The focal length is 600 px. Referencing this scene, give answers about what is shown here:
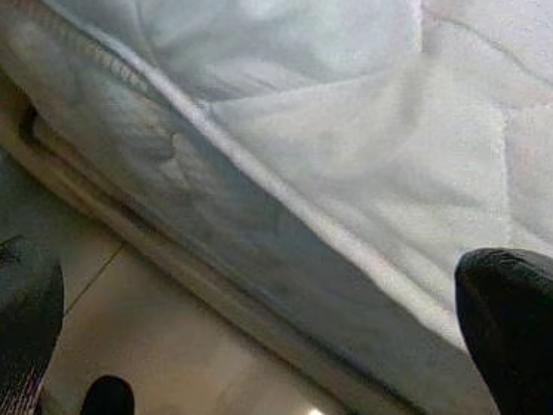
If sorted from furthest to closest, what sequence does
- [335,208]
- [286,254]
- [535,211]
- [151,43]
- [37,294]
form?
[286,254] → [151,43] → [335,208] → [535,211] → [37,294]

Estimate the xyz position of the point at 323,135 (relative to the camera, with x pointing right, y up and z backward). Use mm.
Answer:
(17, 26, -218)

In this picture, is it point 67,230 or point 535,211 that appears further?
point 67,230

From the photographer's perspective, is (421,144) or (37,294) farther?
(421,144)

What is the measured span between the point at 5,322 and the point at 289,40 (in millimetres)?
170

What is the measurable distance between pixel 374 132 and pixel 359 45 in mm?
31

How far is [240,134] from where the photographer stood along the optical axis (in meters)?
0.242

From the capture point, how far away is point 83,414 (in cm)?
70.5

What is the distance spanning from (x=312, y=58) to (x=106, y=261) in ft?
2.252

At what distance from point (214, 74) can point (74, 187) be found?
445mm

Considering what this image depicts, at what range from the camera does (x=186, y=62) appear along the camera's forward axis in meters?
0.248

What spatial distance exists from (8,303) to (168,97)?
7.98 inches

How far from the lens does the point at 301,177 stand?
0.226 m

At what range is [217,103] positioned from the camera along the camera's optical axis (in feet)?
0.806

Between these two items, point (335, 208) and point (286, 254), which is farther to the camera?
point (286, 254)

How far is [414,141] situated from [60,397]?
717mm

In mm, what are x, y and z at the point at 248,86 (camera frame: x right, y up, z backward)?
(-11, 47, -233)

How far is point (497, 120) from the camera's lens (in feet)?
0.628

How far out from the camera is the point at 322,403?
0.727m

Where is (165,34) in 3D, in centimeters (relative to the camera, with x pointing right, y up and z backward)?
(-4.7, 7.2, -24.9)

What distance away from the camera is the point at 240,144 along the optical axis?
0.246 m

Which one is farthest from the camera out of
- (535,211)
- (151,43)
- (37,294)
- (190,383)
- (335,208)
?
(190,383)

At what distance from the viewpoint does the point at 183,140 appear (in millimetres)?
294
